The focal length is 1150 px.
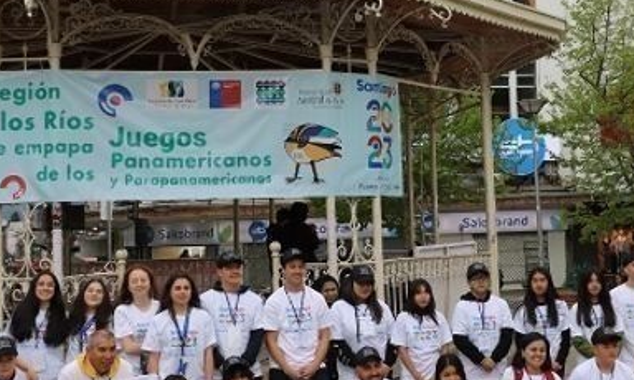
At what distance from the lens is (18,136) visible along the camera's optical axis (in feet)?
43.6

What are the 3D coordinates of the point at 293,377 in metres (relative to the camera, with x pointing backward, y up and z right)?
(-10.28, -1.65, -0.20)

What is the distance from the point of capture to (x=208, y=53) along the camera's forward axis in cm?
1726

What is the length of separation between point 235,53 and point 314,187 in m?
5.23

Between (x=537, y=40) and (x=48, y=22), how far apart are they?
6.43 meters

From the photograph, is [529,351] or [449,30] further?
[449,30]

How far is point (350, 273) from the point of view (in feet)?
35.2

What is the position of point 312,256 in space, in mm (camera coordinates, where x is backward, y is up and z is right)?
(-16154, -926, -45)

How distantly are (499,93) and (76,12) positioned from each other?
2781 cm

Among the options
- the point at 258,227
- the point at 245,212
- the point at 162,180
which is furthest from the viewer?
the point at 245,212

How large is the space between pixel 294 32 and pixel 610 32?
22.0 m

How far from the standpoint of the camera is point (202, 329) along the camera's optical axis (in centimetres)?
1006

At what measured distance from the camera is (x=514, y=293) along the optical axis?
30052 millimetres

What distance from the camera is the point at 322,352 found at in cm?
1036

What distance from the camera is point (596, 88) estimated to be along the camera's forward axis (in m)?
33.1

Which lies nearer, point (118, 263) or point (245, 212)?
point (118, 263)

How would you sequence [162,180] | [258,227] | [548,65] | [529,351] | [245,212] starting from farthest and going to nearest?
[548,65] → [245,212] → [258,227] → [162,180] → [529,351]

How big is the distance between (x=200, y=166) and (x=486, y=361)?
4503mm

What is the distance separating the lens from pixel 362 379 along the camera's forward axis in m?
9.16

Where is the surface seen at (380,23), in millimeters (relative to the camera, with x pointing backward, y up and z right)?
(-13838, 1994, 764)

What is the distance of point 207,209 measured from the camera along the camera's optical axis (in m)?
34.9

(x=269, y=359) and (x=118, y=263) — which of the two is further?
(x=118, y=263)

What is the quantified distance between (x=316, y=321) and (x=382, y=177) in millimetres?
3686
